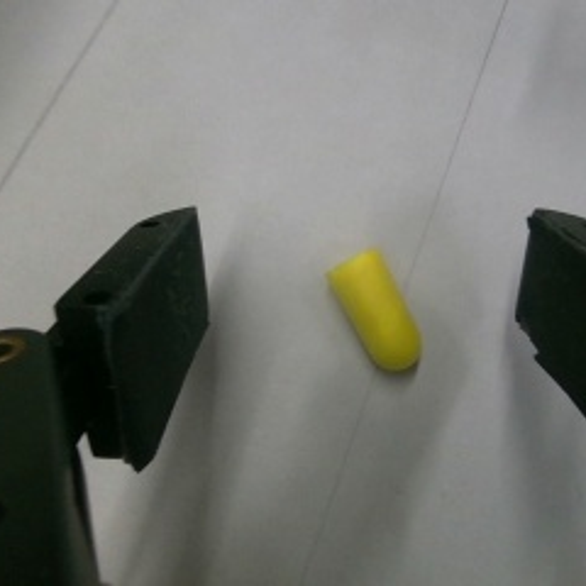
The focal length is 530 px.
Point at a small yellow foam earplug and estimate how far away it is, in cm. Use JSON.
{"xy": [374, 308], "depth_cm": 10.5}
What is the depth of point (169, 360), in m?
0.08
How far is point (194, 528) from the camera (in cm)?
10.1
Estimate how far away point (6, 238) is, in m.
0.11
